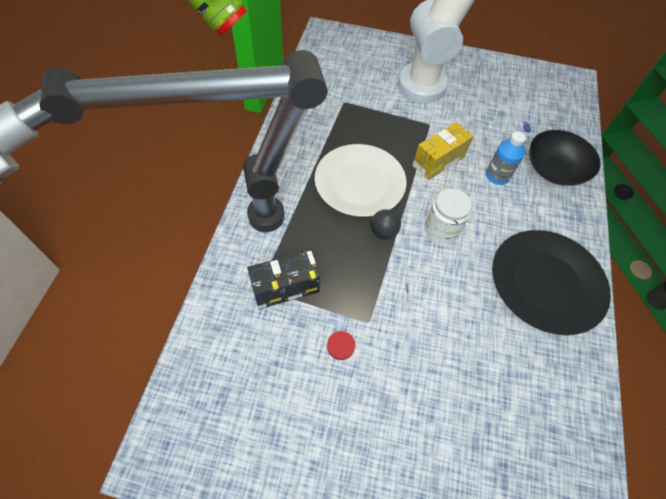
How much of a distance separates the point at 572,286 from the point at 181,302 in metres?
1.428

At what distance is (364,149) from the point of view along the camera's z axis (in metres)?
1.131

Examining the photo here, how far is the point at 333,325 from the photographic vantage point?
921 millimetres

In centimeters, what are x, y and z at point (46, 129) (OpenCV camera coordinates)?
(-142.2, -59.6, 229.3)

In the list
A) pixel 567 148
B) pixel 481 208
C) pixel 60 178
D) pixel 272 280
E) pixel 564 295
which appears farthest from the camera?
pixel 60 178

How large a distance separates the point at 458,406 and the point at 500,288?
0.864 feet

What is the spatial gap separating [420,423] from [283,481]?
25.9 centimetres

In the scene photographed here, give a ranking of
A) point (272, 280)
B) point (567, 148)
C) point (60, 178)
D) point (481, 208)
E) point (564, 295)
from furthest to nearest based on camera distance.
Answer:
point (60, 178) > point (567, 148) > point (481, 208) > point (564, 295) > point (272, 280)

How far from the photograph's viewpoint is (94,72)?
8.238 feet

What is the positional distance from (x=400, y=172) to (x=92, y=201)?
1590mm

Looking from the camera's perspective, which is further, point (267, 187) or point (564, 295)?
point (564, 295)

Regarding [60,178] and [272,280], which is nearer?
[272,280]

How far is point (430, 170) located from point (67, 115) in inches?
29.27

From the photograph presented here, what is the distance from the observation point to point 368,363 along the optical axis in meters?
0.885

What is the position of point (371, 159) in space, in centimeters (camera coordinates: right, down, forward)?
(9.4, -22.0, 112.9)

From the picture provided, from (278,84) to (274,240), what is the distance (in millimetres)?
379

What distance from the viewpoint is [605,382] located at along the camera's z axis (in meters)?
0.886

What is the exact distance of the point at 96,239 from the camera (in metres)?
1.990

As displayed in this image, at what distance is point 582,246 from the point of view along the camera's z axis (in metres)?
1.019

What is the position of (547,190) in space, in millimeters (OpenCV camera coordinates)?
(518, -144, 1118)

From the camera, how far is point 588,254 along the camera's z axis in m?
1.011

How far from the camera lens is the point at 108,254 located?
6.424 ft
